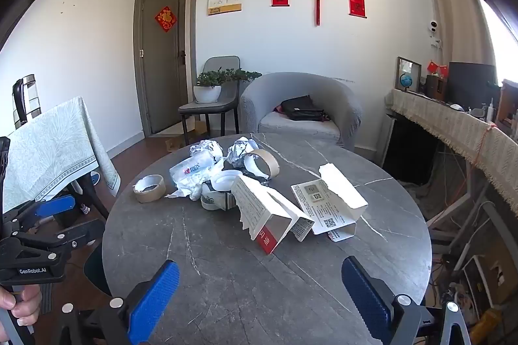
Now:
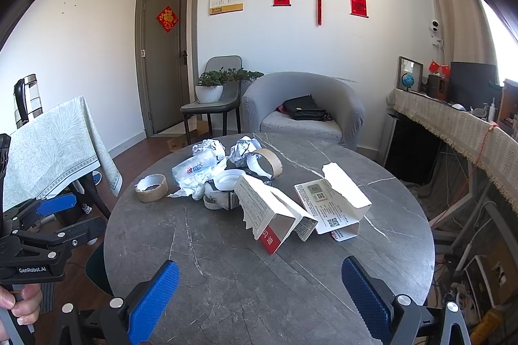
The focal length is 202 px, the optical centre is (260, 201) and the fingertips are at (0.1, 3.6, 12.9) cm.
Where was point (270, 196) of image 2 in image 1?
[267, 197]
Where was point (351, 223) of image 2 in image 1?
[348, 223]
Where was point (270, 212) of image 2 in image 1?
[266, 212]
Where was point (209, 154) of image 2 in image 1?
[206, 154]
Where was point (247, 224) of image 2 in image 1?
[244, 224]
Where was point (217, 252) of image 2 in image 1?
[214, 252]
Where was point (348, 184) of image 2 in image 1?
[344, 185]
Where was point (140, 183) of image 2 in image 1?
[138, 183]
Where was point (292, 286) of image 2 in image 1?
[288, 286]
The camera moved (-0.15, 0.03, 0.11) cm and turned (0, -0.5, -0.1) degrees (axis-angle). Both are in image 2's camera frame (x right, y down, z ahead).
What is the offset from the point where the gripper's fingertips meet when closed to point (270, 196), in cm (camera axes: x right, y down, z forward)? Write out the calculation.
Match in image 1: (267, 197)
Lens distortion: small
Corrected for the turn = (267, 197) rotated by (0, 0.5, 0.1) degrees = (269, 197)
Disparity in x = 269 - 270 = -1 px, too small to triangulate
Estimated depth: about 19.0 cm
Right of the camera = (x - centre x) * depth / focal length = (270 - 260) * 19.0 / 202 = 0.9 cm
Down from the camera = (y - centre y) * depth / focal length = (196 - 201) * 19.0 / 202 = -0.5 cm
From the fingertips = (right, down, depth) - fingertips = (0.9, -0.5, 19.0) - (0.1, 3.6, 12.9) = (0.8, -4.1, 6.1) cm
Between the fingers? no
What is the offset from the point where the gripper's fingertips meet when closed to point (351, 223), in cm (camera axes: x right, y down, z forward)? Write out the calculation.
Match in image 1: (348, 223)
Lens distortion: small
Corrected for the turn = (348, 223) rotated by (0, 0.5, 0.1) degrees = (350, 223)
Disparity in x = 350 - 351 = -1 px, too small to triangulate
Estimated depth: about 19.2 cm
Right of the camera: about 9.5 cm
Down from the camera: about 2.3 cm
From the fingertips = (right, down, depth) - fingertips = (9.5, 2.3, 19.2) - (0.1, 3.6, 12.9) = (9.4, -1.3, 6.3) cm
Between the fingers? no
